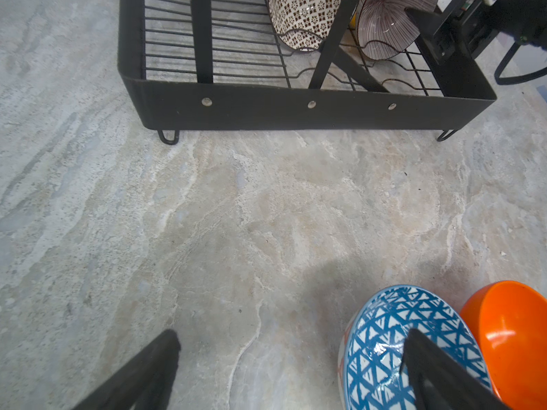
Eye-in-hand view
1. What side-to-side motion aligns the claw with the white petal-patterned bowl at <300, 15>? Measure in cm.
1.7 centimeters to the right to line up with the white petal-patterned bowl at <300, 15>.
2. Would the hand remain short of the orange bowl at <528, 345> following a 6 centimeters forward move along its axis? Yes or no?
Yes
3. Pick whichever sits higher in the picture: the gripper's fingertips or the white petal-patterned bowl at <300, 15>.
The white petal-patterned bowl at <300, 15> is higher in the picture.
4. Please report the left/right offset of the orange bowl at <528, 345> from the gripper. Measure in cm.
23.0 centimeters to the right.
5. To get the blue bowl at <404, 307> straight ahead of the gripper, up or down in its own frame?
For pointing at the blue bowl at <404, 307>, the required vertical shift in the gripper's frame is down.
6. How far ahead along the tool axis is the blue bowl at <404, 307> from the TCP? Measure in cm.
8.2 centimeters or so.
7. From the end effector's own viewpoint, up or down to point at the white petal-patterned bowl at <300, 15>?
It has to go up to point at the white petal-patterned bowl at <300, 15>.
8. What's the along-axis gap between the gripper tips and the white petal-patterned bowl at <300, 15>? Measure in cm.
It's 34.2 centimeters.
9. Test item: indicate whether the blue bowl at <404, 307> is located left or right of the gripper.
I'd say right.
